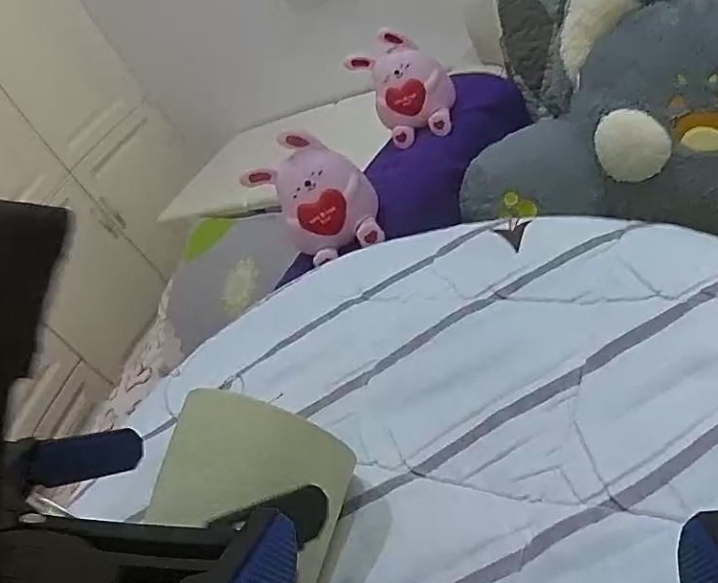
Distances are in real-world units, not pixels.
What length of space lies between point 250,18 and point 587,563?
1.529 m

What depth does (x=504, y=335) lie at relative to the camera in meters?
0.265

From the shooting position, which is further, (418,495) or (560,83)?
(560,83)

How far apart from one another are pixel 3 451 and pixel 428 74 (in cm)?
77.0

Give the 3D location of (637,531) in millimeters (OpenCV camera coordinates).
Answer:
(90, 79, 167)

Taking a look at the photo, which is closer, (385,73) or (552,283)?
(552,283)

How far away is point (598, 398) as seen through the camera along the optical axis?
0.698ft

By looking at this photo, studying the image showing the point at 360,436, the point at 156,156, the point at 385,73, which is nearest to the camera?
the point at 360,436

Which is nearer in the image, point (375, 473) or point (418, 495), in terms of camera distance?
point (418, 495)

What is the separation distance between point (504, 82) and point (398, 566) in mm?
789

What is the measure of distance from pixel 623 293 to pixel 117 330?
1915 mm

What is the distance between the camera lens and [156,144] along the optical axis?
1965mm

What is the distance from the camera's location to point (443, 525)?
0.213m

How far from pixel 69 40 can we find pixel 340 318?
1.896 m

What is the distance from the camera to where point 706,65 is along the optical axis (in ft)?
1.787

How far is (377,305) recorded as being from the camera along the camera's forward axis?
33.3cm

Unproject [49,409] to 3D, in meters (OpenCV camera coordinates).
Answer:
(-1.035, 0.341, 1.726)

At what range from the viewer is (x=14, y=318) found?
0.365 feet

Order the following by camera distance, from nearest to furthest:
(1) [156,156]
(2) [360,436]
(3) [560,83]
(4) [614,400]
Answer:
(4) [614,400], (2) [360,436], (3) [560,83], (1) [156,156]

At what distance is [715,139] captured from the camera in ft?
1.835

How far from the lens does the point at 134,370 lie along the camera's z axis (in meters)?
1.476

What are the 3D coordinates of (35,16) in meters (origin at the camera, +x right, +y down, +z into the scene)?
(-1.115, -0.923, 1.602)

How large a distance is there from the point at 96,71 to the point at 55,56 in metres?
0.166
